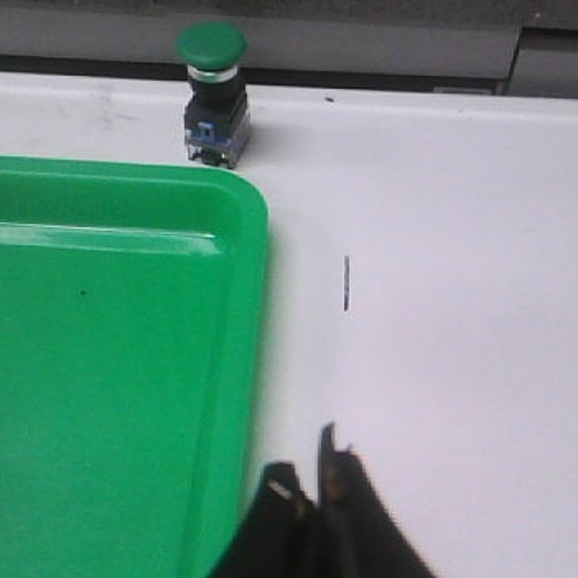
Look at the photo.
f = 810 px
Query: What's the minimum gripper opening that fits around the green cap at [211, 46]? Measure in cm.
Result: around 3.6cm
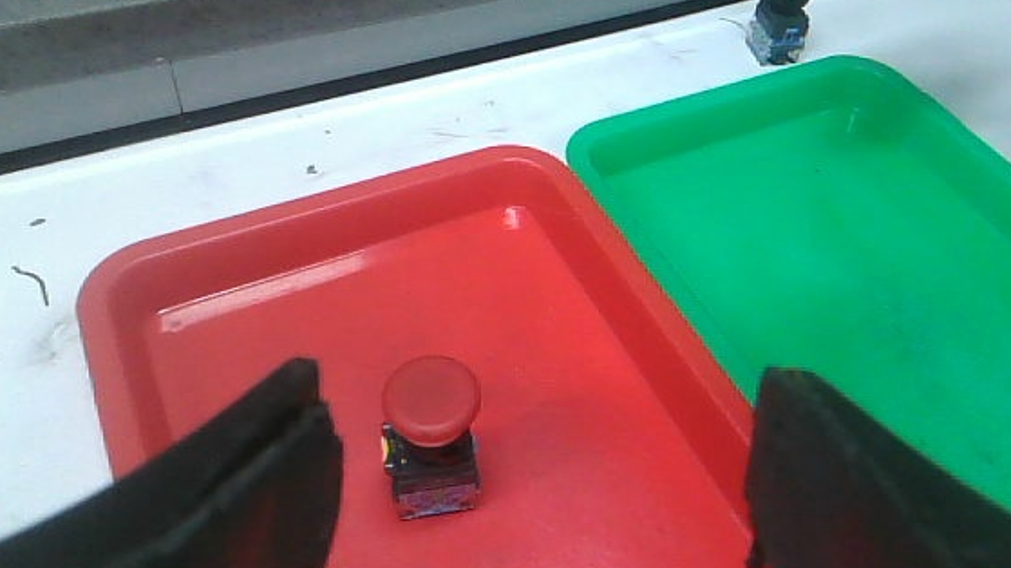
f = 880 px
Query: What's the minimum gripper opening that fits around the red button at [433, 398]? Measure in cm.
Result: around 3.7cm
